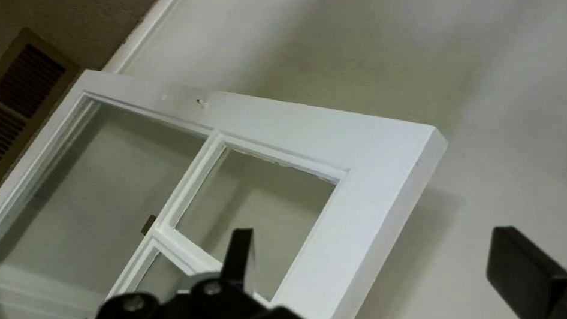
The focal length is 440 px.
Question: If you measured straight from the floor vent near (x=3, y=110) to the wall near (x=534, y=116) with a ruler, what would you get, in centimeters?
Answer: Approximately 101.4 cm

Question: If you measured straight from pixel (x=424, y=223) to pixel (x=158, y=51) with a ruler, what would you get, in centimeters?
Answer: Approximately 81.9 cm

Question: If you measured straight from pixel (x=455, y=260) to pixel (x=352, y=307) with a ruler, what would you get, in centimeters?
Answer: Approximately 11.6 cm

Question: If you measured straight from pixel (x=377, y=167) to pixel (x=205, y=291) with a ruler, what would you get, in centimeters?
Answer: Approximately 24.2 cm

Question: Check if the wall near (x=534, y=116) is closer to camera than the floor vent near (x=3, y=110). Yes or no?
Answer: Yes

